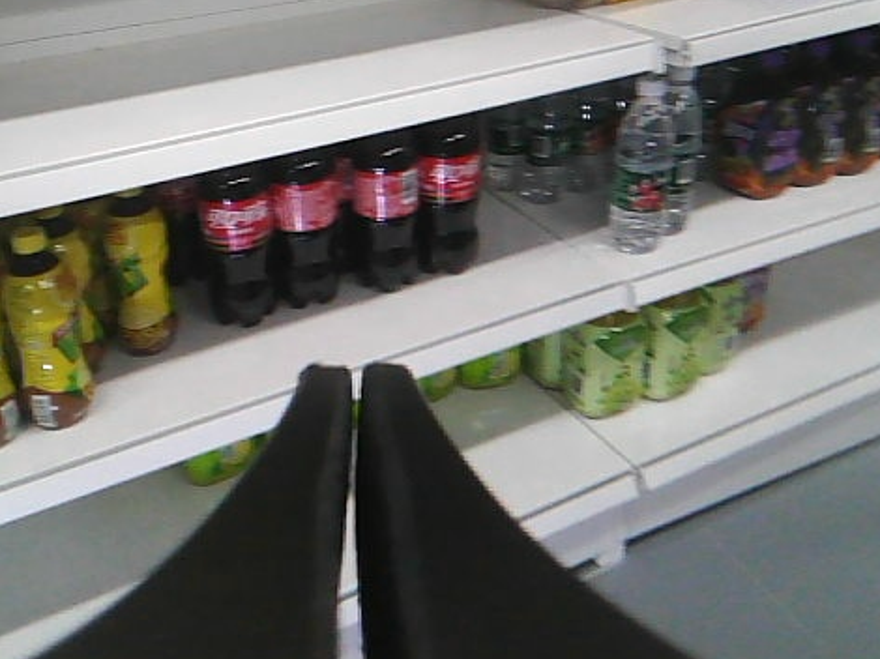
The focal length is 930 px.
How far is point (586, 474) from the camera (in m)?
1.169
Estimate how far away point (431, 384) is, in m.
1.268
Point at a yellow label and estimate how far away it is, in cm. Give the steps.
Position in the image: (135, 240)
Edge pixels: (114, 274), (164, 267)
Apparent span = √((164 - 114)² + (274 - 267)²) = 50 px
Real span ≈ 5.2 cm
Depth = focal length · real span / apparent span = 930 · 5.2 / 50 = 96.7 cm
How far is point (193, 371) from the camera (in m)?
0.970
